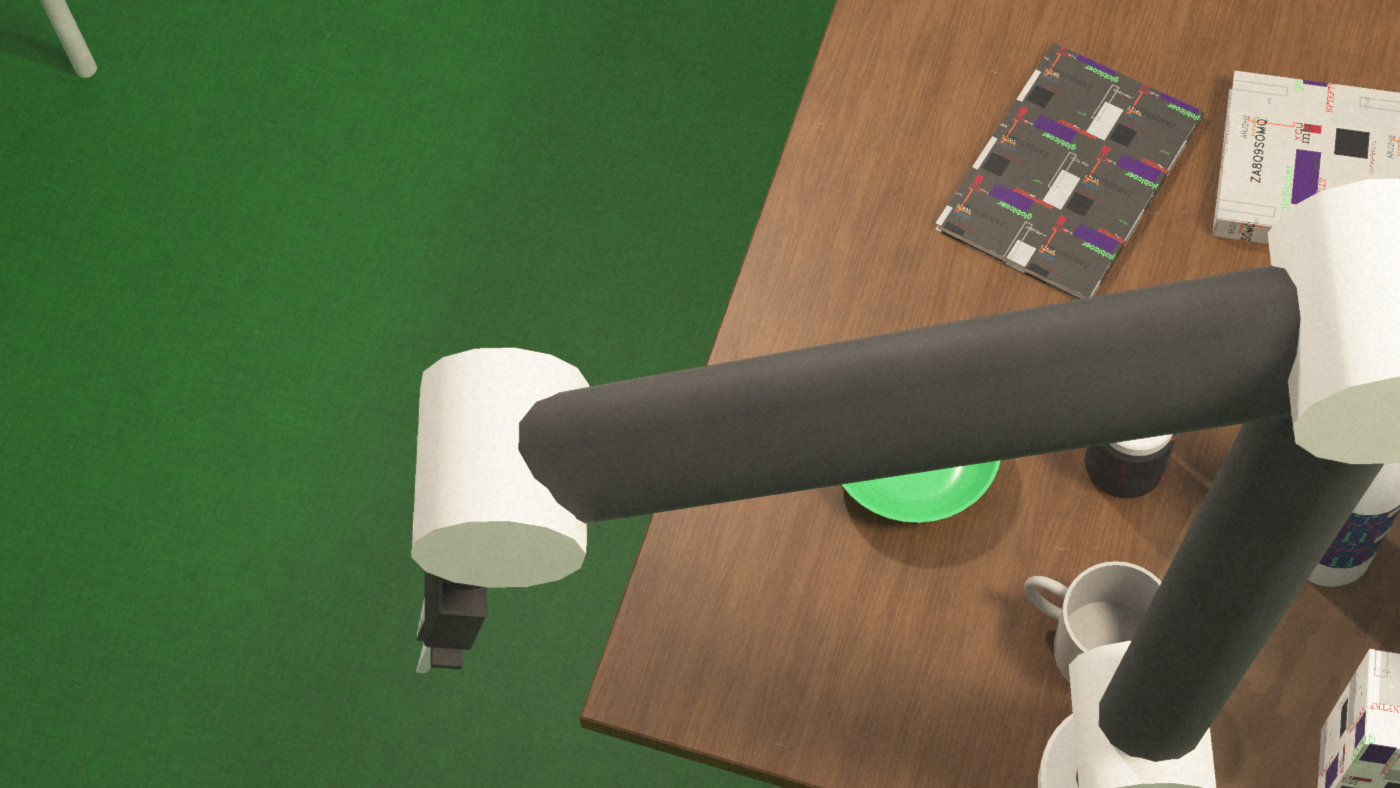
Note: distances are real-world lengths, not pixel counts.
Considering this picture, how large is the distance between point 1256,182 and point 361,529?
1.174 metres

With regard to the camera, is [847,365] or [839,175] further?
[839,175]

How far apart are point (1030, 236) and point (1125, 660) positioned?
0.581 m

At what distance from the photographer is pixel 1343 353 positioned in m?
1.121

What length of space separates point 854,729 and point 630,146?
4.061ft

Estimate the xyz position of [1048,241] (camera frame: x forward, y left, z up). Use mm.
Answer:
(2101, -315, 138)

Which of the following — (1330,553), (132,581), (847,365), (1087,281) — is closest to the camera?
(847,365)

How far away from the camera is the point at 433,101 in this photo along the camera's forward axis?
3026 mm

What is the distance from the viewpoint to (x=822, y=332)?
2084 mm

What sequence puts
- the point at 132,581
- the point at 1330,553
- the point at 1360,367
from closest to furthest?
the point at 1360,367 < the point at 1330,553 < the point at 132,581

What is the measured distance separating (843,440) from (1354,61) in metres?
1.133

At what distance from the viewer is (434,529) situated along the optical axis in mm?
1312

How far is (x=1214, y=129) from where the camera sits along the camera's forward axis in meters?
2.160

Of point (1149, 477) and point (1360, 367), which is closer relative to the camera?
point (1360, 367)

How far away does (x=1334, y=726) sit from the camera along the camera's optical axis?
1.835 m

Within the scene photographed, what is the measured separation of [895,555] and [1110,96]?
0.503 meters

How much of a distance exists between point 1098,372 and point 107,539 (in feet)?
6.004

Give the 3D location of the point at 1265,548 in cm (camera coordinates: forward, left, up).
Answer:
(134.0, -32.6, -8.9)

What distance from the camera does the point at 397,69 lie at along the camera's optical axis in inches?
120.11

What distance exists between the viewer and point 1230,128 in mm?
2123

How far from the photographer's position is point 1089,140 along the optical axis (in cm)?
214.7

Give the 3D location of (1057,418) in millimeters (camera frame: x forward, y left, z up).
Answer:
(1205, -186, -13)
